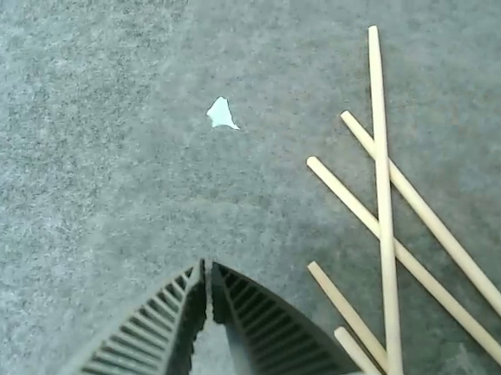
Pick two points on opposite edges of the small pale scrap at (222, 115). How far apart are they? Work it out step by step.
Physical size ≈ 1.0 cm
Edge pixels: (211, 120), (230, 112)
Size in pixels = √((230 - 211)² + (120 - 112)²) = 21 px
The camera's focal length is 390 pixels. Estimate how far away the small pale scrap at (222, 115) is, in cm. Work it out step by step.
Distance from the camera = focal length × physical size / size in pixels = 390 × 1.0 / 21 = 18.6 cm
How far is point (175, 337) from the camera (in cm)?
9.3
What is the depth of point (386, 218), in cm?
16.5
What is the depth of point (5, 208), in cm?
20.1
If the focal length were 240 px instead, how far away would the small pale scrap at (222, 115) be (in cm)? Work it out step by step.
Distance from the camera = focal length × physical size / size in pixels = 240 × 1.0 / 21 = 11.4 cm
